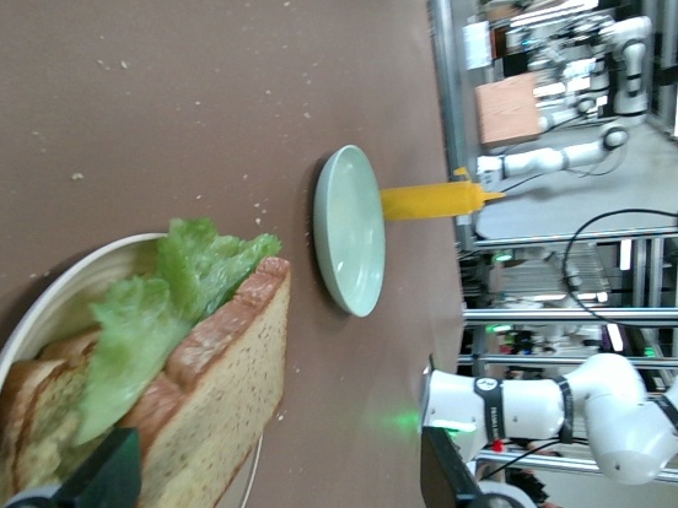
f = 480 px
Prompt: I need the approach-axis distance from the fingertips to the bread slice seen at <200, 417>.
Response: 0.042 m

Prompt: Looking down the gripper's axis, how far ahead of the tips is the plate seen at <348, 205>?
Response: 0.433 m

Prompt: Operator here: in the gripper camera, should I jog up or down to aim at the plate seen at <348, 205>?
Response: up

